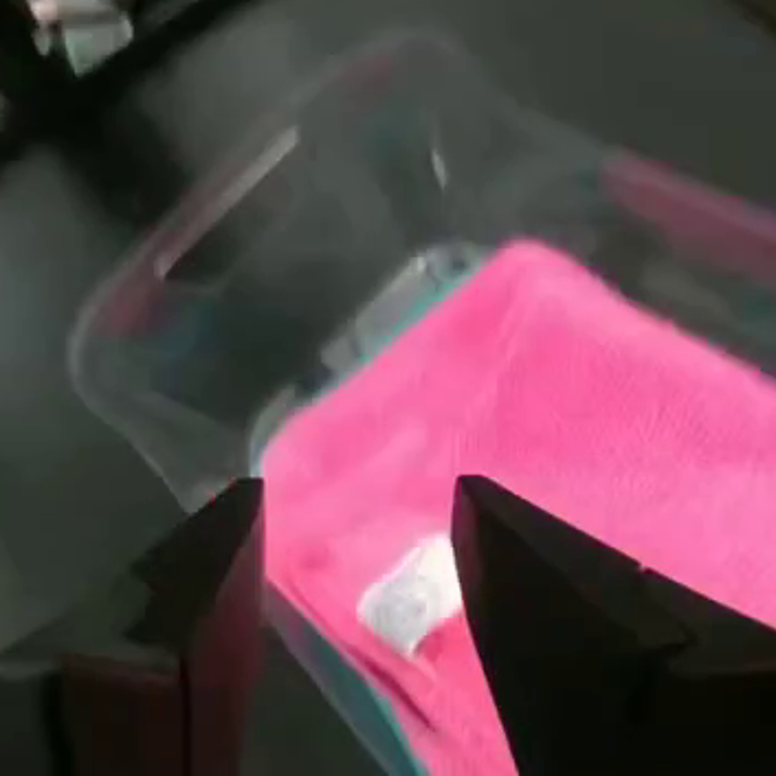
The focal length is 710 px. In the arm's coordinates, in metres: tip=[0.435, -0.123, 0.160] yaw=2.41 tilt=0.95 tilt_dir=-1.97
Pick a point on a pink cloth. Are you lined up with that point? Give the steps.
Pink cloth: at (541, 390)
Spot straight below the gripper: (524, 661)
Error right in the picture ≈ 0.024 m
Error up in the picture ≈ 0.070 m
Picture right, in the arm's axes = (cos(yaw), sin(yaw)) = (cos(2.41), sin(2.41)) = (-0.744, 0.668)
Picture up, in the arm's axes = (-sin(yaw), cos(yaw)) = (-0.668, -0.744)
Move = error right · picture right + error up · picture up = 0.024 · (-0.744, 0.668) + 0.070 · (-0.668, -0.744) = (-0.065, -0.036) m
New position = tip + move = (0.435, -0.123) + (-0.065, -0.036) = (0.370, -0.159) m
Length of the move = √((-0.065)² + (-0.036)²) = 0.074 m
Lined up (within 0.02 m)? 0.074 ≥ 0.02, so no
